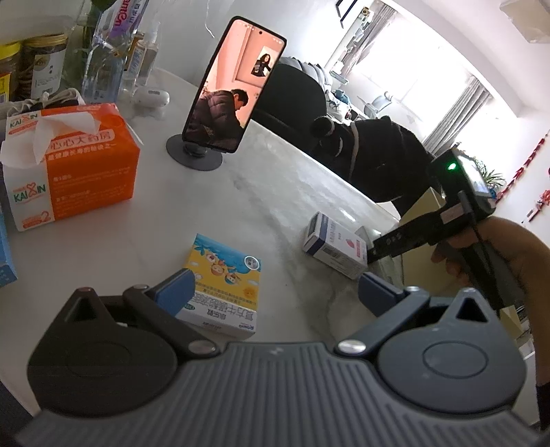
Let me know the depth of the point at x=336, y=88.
About 3358mm
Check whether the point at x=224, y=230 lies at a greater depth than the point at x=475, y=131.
Nope
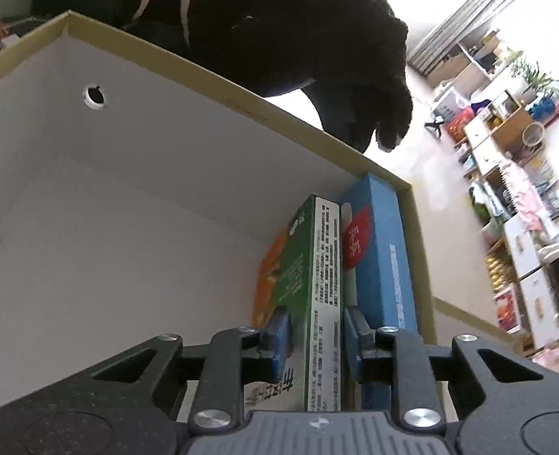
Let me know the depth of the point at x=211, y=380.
About 70mm
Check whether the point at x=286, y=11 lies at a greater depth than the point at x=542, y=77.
Nope
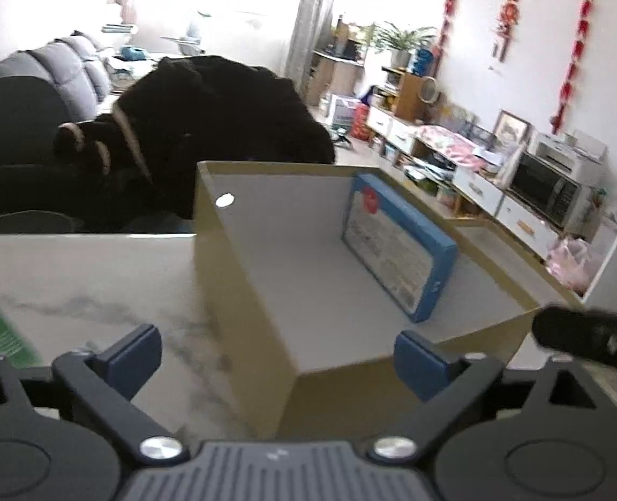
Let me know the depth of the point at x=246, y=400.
About 286mm
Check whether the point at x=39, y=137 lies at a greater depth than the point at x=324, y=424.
Yep
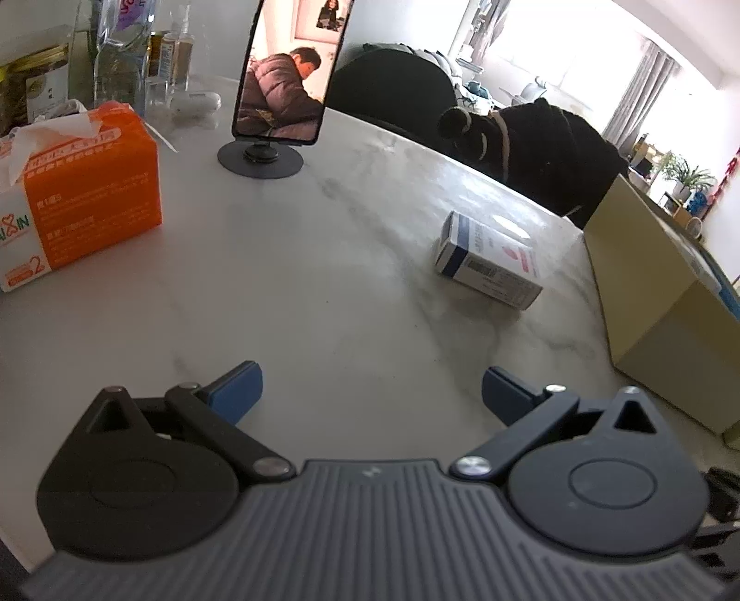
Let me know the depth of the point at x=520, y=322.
About 250mm
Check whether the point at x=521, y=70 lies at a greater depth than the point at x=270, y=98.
Yep
